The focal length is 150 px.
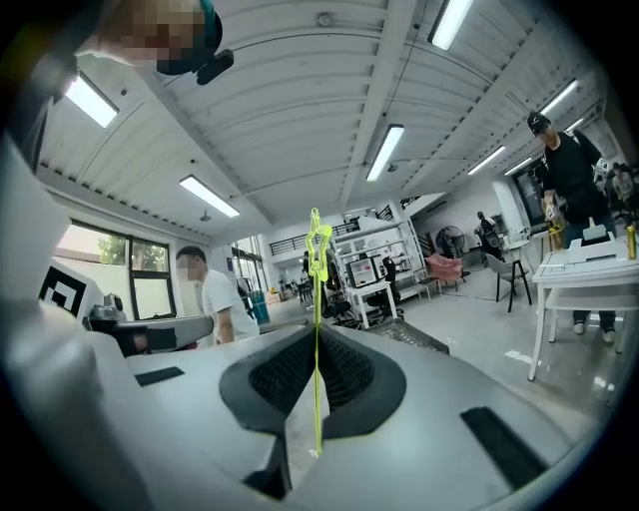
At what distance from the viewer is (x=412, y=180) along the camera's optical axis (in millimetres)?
3230

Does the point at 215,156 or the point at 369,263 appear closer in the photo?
the point at 215,156

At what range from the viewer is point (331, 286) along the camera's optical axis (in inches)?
167.78

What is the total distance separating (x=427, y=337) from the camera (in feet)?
2.244

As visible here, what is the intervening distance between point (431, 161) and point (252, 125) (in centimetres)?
335.7

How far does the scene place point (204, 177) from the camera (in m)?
1.639

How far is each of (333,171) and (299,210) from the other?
1.467m

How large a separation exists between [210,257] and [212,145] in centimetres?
320.3

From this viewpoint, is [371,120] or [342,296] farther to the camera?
[342,296]

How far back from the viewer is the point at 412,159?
2.310 meters

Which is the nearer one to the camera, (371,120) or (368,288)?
(371,120)

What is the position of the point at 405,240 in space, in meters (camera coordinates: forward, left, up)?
(3.457, -2.144, 0.309)

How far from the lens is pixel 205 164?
142.9cm

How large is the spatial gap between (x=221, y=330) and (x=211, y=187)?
2.135 metres

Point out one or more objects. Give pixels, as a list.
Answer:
- yellow-green star stick (317, 298)

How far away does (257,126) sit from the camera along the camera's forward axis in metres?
1.268

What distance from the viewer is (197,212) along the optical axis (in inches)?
92.92

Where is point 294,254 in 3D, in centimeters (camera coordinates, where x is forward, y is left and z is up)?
(576.8, 100.2, -6.3)
